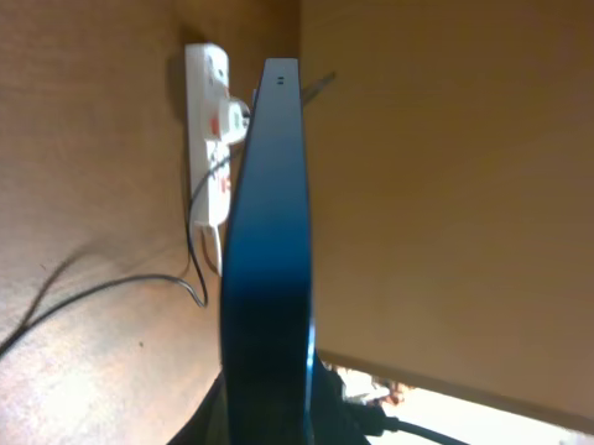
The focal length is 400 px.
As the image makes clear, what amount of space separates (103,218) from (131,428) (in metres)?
0.232

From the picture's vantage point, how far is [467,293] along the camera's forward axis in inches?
30.51

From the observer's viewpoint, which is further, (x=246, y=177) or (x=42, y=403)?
(x=42, y=403)

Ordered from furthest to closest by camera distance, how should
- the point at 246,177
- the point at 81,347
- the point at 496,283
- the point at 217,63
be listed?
the point at 496,283, the point at 217,63, the point at 81,347, the point at 246,177

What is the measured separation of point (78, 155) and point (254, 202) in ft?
1.022

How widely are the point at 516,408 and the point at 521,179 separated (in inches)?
17.55

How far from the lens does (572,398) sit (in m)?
0.751

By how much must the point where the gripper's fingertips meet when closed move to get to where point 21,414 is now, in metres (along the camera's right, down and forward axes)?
(-0.202, 0.110, 0.195)

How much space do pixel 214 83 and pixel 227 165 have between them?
0.323 ft

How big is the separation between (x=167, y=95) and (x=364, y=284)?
575 millimetres

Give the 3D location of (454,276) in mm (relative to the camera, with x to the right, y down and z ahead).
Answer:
(301, 103, 776)

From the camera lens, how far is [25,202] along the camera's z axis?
27.7 cm

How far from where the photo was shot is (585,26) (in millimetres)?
636

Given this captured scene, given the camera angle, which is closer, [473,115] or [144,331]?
[144,331]

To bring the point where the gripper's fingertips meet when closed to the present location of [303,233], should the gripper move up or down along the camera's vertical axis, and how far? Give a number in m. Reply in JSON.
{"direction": "up", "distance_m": 0.032}

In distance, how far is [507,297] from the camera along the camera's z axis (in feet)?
2.460

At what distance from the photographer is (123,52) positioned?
35.2cm

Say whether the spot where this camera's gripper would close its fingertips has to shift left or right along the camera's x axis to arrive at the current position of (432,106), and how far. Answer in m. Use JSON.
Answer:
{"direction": "right", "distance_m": 0.247}

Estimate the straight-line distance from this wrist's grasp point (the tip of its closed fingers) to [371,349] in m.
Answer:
0.830

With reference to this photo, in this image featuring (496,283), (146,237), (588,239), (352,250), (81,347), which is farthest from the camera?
(352,250)

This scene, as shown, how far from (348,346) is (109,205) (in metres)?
0.673

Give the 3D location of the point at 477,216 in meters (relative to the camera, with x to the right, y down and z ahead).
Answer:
(0.326, -0.010, 0.739)

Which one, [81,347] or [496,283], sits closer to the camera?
[81,347]

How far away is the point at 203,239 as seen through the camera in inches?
20.40

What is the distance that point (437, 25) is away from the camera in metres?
0.703

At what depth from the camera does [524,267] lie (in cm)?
73.0

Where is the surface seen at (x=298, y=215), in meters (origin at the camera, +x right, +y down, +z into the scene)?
(0.000, -0.001, 0.058)
